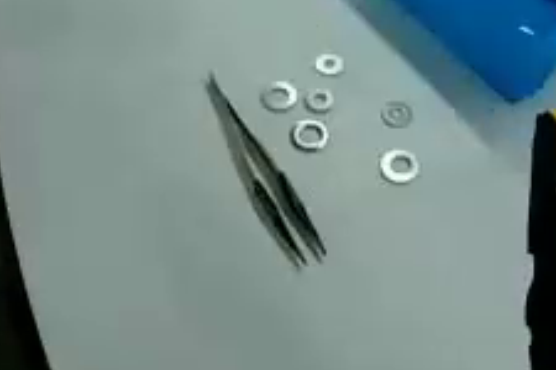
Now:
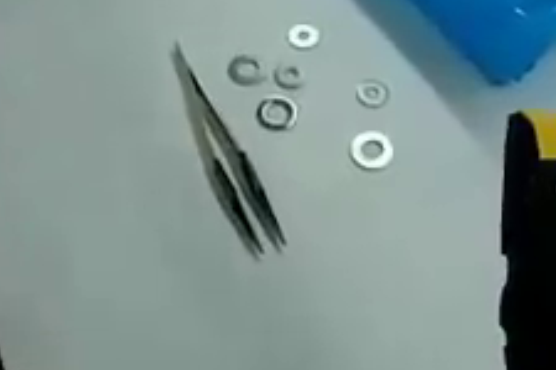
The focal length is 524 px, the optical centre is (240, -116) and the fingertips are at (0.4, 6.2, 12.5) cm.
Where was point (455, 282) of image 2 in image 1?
[481, 286]
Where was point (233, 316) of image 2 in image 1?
[276, 326]
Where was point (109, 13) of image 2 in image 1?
[141, 47]
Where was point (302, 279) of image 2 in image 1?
[338, 288]
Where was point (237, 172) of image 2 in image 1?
[277, 191]
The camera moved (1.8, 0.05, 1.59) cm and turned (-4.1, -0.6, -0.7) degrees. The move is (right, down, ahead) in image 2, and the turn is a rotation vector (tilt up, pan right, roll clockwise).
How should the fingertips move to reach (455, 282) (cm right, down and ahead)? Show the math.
Same point in image 1: (481, 286)
Lens distortion: too large to triangulate
Depth ~ 15.2 cm
Right of the camera ~ 8.7 cm
Down from the camera ~ 16.1 cm
From the fingertips = (right, down, depth) - fingertips = (8.7, 16.1, 15.2) - (0.4, 6.2, 12.5) = (8.3, 9.9, 2.7) cm
Between the fingers? no
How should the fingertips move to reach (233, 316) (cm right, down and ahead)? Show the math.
Same point in image 1: (276, 326)
Lens distortion: too large to triangulate
Depth ~ 14.9 cm
Right of the camera ~ -0.3 cm
Down from the camera ~ 16.5 cm
From the fingertips = (right, down, depth) - fingertips = (-0.3, 16.5, 14.9) - (0.4, 6.2, 12.5) = (-0.7, 10.3, 2.4) cm
Between the fingers? no
